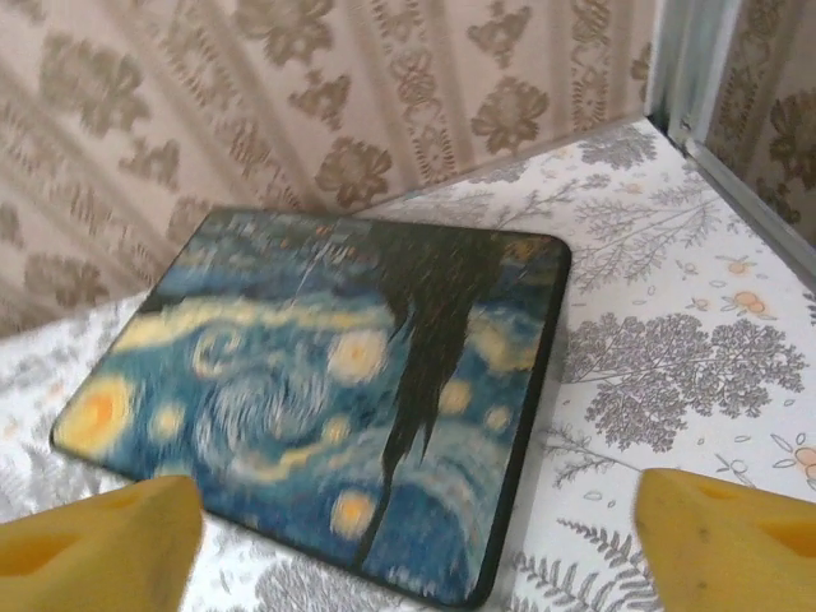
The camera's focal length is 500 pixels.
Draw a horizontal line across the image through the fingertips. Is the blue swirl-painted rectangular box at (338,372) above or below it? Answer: Above.
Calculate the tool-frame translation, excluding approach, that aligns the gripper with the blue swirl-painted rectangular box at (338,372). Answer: Left by 3.5 cm and down by 5.8 cm.
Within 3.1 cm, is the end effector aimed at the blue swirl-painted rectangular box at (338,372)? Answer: No.
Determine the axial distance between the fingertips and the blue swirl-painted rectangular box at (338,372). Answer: Approx. 13.3 cm.
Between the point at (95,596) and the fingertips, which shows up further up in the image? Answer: The fingertips.
